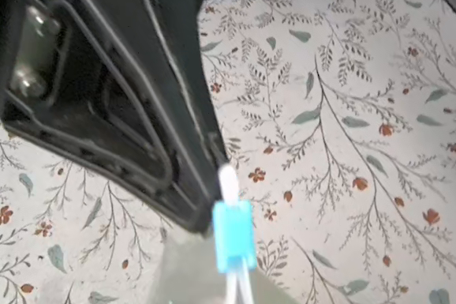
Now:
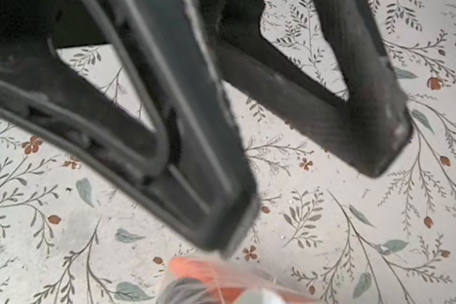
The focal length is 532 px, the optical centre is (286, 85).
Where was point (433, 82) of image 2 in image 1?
[384, 129]
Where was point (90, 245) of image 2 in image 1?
out of view
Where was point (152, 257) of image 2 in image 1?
out of view
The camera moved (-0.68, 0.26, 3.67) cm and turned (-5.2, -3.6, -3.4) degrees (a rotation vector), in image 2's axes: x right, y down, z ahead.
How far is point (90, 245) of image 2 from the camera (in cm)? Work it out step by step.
In image 1: out of view, so can't triangulate
Estimated depth ≈ 44.4 cm
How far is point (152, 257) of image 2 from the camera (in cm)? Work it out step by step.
In image 1: out of view, so can't triangulate
Estimated depth ≈ 43.8 cm
